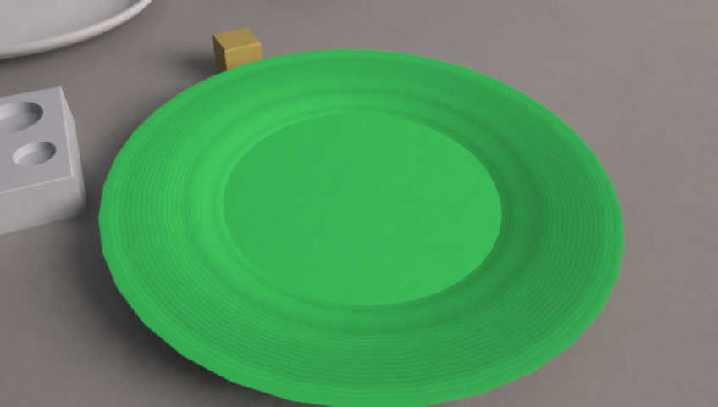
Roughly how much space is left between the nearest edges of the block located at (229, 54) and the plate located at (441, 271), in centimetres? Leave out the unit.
1.0
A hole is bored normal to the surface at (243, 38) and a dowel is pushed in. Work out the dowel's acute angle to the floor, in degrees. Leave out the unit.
90
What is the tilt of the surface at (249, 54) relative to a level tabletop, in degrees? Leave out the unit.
90
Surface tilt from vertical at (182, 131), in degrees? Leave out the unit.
75
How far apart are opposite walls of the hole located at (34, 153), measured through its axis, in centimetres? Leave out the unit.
1.8
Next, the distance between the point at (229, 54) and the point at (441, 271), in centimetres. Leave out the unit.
18.1
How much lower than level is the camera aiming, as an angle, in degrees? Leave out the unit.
44
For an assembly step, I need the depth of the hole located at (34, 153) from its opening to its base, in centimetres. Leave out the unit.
0.5
